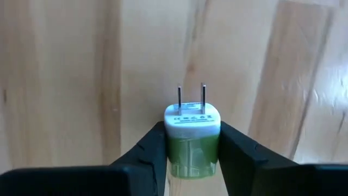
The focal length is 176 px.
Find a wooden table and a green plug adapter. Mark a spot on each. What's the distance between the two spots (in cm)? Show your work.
Wooden table: at (64, 81), depth ≈ 10.1 cm
Green plug adapter: at (192, 142), depth ≈ 8.7 cm
Offset in the image plane ≈ 7.9 cm
Depth offset = 10.1 - 8.7 = 1.4 cm
Distance = √(offset in the image plane² + depth offset²) = √(7.9² + 1.4²) = 8.0 cm
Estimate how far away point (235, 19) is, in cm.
10.2
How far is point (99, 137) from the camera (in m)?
0.114
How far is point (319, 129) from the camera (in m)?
0.135
